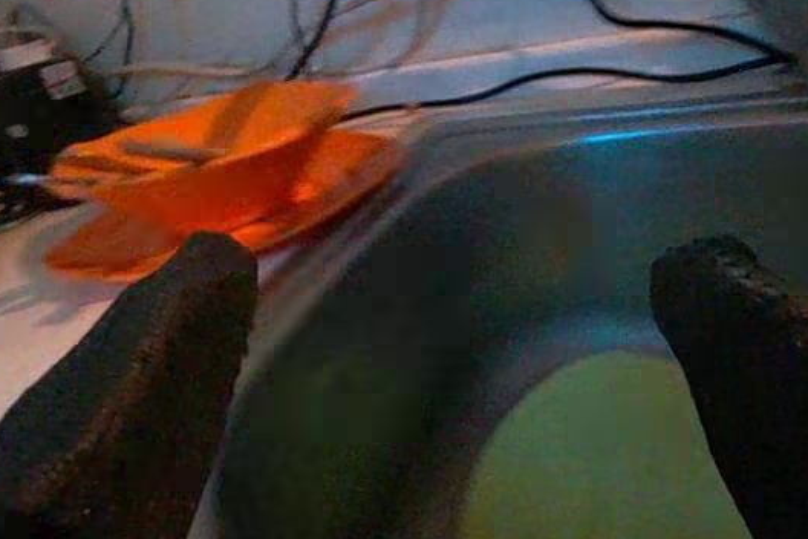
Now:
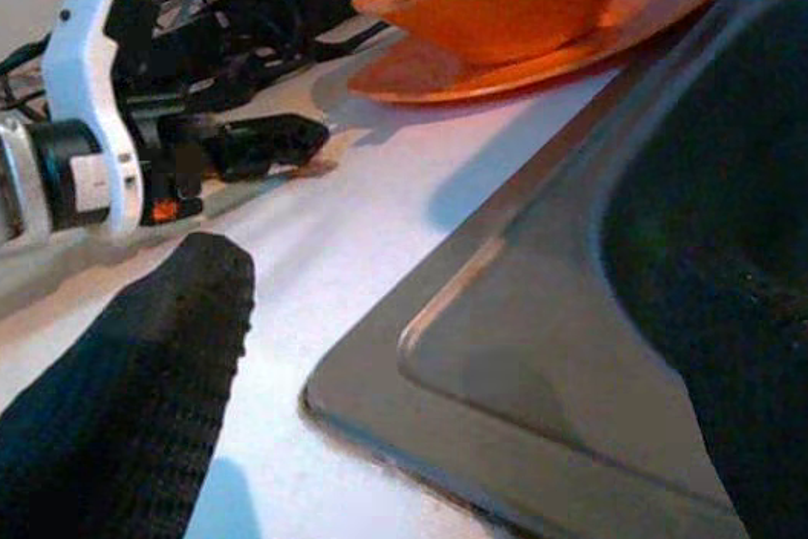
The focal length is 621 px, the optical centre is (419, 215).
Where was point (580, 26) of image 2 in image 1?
[275, 203]
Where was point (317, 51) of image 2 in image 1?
[44, 199]
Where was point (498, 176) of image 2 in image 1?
hidden
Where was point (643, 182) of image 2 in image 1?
[289, 368]
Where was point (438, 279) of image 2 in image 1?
hidden
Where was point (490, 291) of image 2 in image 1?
hidden
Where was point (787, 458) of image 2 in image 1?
on the gripper
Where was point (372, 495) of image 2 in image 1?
out of view
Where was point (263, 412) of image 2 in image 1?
out of view
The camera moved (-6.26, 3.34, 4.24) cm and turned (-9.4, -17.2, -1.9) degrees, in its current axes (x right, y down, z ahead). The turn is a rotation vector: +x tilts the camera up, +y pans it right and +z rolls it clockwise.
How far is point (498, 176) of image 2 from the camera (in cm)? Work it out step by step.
Same point in image 1: hidden, so can't triangulate
Depth by eye ~ 25.7 cm
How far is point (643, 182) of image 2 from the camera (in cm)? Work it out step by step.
Same point in image 1: (289, 368)
Lens distortion: small
Without the rotation = (289, 368) rotated by (9.4, 17.2, 1.9) degrees = (476, 260)
Disparity in x = 476 - 643 = -167 px
Pixels from centre = 476 - 419 = 57 px
Depth = (focal length * move right - pixels from centre * move ahead) / disparity = (621 * (-6.26) - 57 * 4.24) / (-167) = (-3887.46 - 241.68) / (-167) = -4129.14 / (-167) = 24.7 cm
